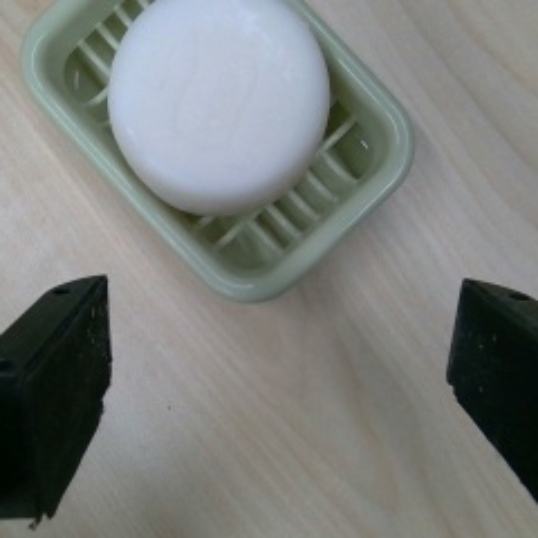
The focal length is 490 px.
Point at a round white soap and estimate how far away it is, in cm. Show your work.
Pixel: (218, 97)
Opposite edges: (108, 107), (328, 107)
Apparent size = 328 − 108 = 220 px
Physical size ≈ 6.3 cm
Distance = focal length × physical size / apparent size = 490 × 6.3 / 220 = 14.0 cm
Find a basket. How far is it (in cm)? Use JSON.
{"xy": [252, 252], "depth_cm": 17.2}
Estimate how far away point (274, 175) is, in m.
0.14
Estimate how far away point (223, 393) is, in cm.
19.0
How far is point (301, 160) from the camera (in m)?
0.14
